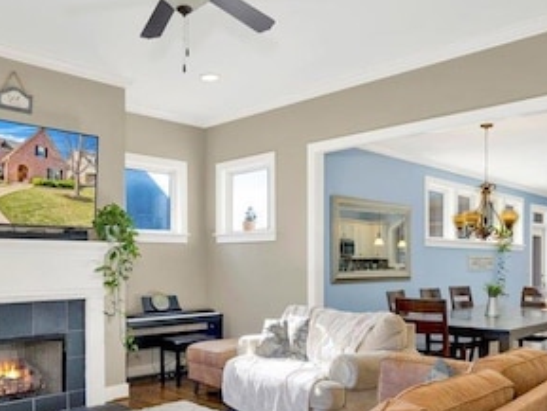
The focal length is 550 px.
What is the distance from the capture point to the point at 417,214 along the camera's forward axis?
7.66 m

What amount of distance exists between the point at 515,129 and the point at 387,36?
2867 millimetres

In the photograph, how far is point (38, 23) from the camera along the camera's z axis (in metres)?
3.92

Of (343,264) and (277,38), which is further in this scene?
(343,264)

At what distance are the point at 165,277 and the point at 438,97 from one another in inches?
129

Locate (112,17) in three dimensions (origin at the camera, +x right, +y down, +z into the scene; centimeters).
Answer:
(-112, -127, 385)

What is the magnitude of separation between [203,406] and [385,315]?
1739 millimetres

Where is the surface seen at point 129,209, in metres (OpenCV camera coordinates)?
(-1.56, 0.06, 5.82)

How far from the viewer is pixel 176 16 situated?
384 cm

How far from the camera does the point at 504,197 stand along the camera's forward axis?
32.4 feet

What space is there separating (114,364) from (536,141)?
553 cm

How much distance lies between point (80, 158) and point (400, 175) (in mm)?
4304

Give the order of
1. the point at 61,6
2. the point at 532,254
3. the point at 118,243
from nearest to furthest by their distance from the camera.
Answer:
the point at 61,6 < the point at 118,243 < the point at 532,254

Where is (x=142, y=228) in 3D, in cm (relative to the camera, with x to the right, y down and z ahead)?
(-143, 26, 586)

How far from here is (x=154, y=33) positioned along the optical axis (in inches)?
126

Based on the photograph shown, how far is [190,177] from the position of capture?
627cm

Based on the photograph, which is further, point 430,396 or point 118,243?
point 118,243

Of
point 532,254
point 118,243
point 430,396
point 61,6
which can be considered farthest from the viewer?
point 532,254

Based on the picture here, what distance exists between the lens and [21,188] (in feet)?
14.0

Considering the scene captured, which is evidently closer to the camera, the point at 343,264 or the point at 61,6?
the point at 61,6

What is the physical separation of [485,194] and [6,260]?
4.96m

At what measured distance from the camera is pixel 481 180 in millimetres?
9202

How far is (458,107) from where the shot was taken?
4.37 meters
